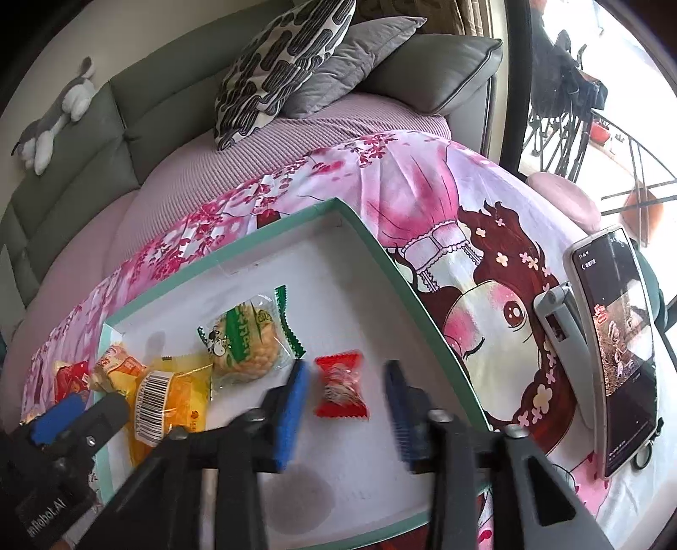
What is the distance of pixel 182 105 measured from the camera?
0.56 m

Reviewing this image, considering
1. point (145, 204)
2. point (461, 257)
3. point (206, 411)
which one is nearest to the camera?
point (206, 411)

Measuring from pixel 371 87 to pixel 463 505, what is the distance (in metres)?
0.66

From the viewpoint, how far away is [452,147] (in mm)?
284

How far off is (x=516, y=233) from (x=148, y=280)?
40.3 cm

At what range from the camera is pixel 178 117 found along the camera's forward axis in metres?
0.57

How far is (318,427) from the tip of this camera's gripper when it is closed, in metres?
0.04

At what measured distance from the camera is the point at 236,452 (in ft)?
0.20

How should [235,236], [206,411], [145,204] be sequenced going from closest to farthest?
[206,411] → [235,236] → [145,204]

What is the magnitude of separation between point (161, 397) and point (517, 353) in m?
0.22

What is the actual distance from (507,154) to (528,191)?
0.86 meters

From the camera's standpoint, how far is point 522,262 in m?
0.17

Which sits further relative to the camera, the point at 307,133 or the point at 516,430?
the point at 307,133

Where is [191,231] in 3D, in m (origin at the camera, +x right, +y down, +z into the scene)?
(-0.195, -0.086, 0.286)

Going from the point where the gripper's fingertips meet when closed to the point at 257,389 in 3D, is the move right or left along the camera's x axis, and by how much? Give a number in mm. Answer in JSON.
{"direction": "left", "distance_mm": 58}

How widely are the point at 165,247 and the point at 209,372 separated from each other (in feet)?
0.77

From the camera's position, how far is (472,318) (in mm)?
158

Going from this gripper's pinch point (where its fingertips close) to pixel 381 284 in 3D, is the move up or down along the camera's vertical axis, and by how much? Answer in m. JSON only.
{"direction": "up", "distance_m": 0.046}

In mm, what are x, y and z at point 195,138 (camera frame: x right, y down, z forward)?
(-470, -510, 614)

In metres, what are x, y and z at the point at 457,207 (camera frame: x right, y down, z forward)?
(0.106, -0.085, 0.217)

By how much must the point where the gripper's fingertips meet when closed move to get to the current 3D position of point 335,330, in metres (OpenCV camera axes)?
(-0.007, -0.015, 0.045)

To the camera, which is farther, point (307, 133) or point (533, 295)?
point (307, 133)

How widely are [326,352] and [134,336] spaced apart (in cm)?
21.9

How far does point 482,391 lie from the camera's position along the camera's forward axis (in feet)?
0.44

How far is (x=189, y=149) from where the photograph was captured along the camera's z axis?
1.687ft

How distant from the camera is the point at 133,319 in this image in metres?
0.21

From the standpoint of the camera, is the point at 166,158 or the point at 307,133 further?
the point at 166,158
